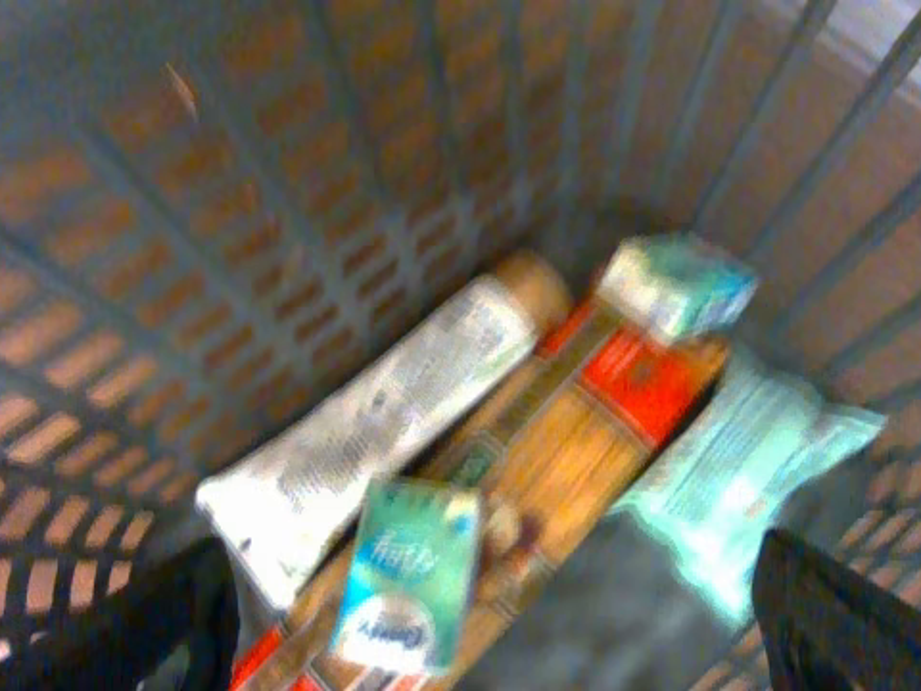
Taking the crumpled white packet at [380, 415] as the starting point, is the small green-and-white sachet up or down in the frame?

Down.

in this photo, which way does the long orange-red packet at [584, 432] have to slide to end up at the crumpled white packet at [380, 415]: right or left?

Left.

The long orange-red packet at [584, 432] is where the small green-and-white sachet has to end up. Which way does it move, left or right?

Right.

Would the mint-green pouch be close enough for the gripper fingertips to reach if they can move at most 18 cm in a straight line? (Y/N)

N.

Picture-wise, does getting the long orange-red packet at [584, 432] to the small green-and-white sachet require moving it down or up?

Down.

